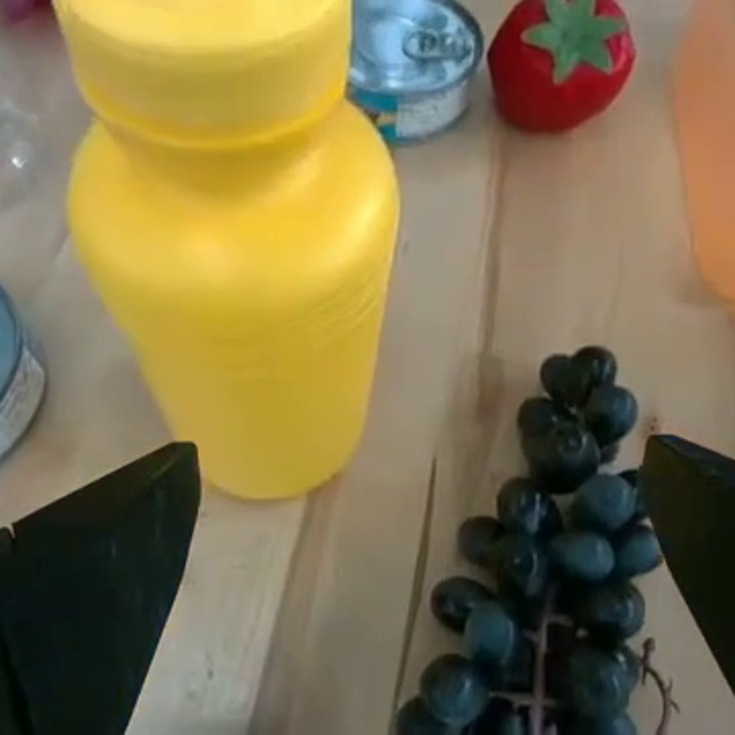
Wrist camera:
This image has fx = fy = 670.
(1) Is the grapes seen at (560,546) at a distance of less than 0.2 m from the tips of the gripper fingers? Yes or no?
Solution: yes
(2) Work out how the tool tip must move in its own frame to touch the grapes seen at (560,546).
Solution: right 0.046 m, down 0.068 m, forward 0.074 m
